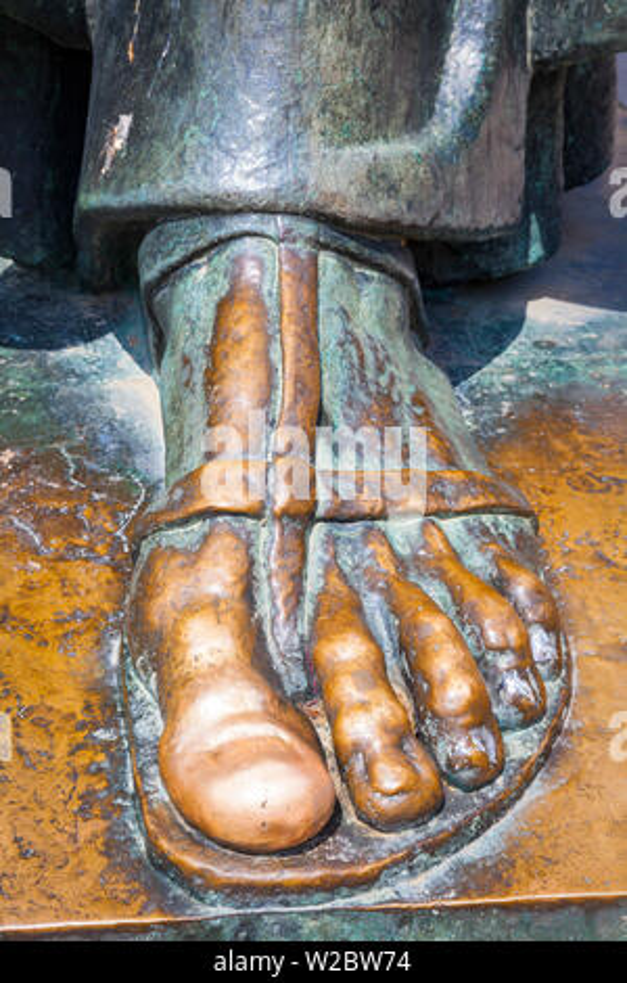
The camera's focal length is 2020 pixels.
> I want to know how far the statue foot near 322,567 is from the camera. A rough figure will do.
approximately 2.4 meters
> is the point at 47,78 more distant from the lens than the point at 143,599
yep
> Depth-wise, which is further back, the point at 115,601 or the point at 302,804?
the point at 115,601
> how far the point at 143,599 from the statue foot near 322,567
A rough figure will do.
approximately 0.2 meters
